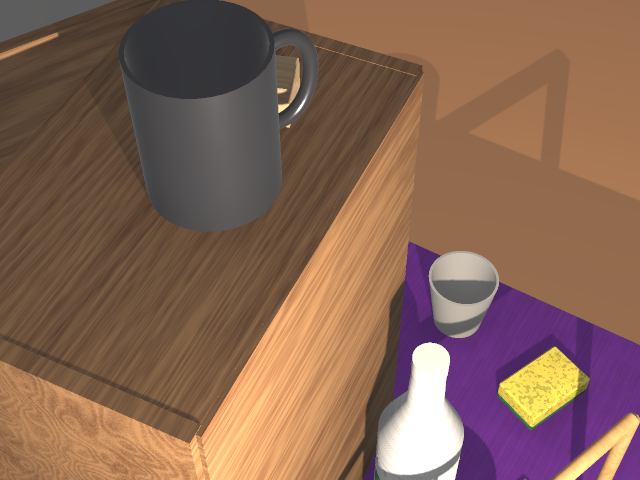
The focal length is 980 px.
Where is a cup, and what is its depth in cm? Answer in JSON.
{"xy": [461, 287], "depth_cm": 116.9}
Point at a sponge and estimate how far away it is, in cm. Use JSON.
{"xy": [542, 387], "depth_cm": 107.8}
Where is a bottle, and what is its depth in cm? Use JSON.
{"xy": [421, 424], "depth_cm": 82.2}
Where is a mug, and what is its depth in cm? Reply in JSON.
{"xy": [215, 134], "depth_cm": 54.5}
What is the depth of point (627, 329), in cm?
188.6
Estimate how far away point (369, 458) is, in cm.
103.0
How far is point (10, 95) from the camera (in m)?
0.747
